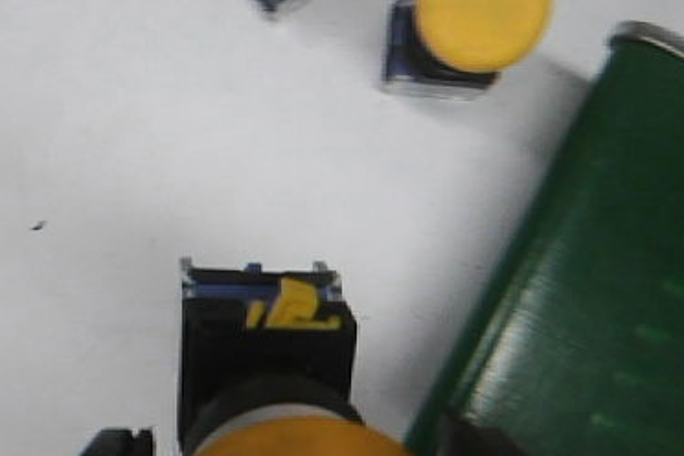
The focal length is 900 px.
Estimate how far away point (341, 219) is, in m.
0.331
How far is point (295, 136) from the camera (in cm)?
32.9
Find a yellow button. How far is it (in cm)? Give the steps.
Pixel: (482, 0)
Opposite edges: (416, 3), (550, 3)
Size in pixels = 550 − 416 = 134 px
Real size ≈ 3.8 cm
Depth = focal length × real size ÷ size in pixels = 900 × 3.8 ÷ 134 = 25.5 cm
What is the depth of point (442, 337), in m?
0.333
